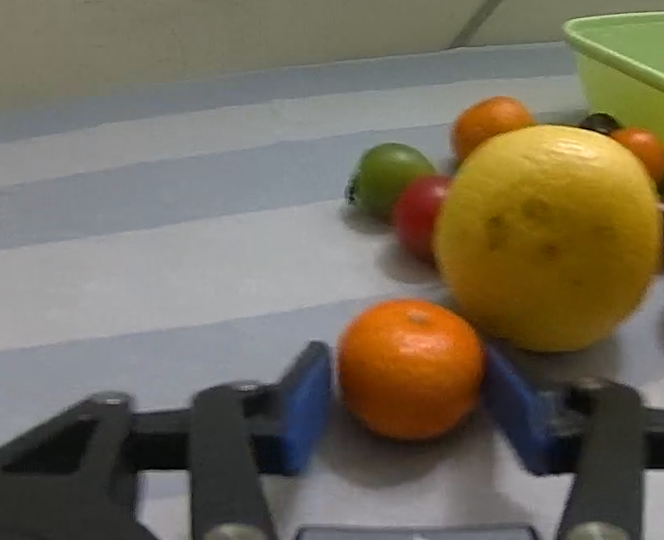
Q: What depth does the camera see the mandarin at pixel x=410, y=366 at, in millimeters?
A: 128
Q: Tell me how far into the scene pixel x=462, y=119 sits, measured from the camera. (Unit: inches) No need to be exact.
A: 10
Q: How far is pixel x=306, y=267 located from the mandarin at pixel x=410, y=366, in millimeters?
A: 84
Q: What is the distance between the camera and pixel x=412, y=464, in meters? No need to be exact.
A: 0.14
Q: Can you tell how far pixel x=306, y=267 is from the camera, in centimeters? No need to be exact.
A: 21
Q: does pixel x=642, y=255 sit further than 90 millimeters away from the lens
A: Yes.
